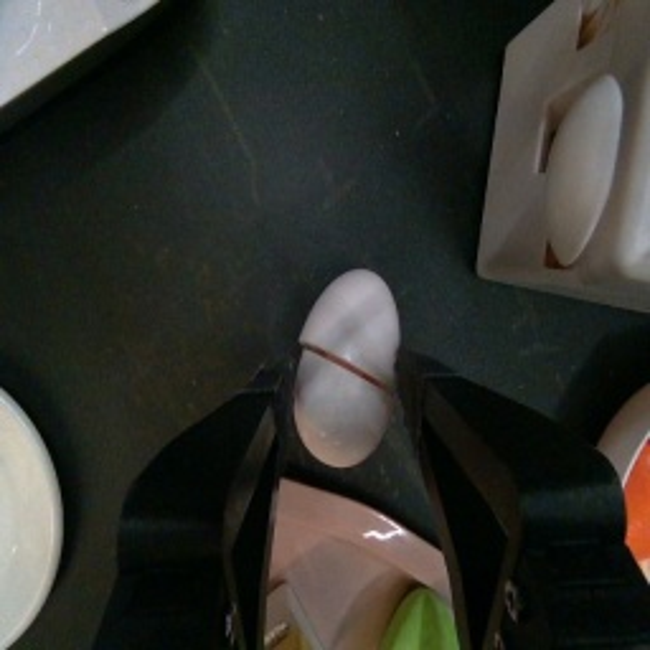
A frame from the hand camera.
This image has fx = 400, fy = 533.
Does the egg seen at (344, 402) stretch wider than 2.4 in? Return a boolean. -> False
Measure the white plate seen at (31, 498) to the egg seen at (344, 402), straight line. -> Roughly 5.4 in.
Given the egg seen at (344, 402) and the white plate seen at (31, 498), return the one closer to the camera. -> the egg
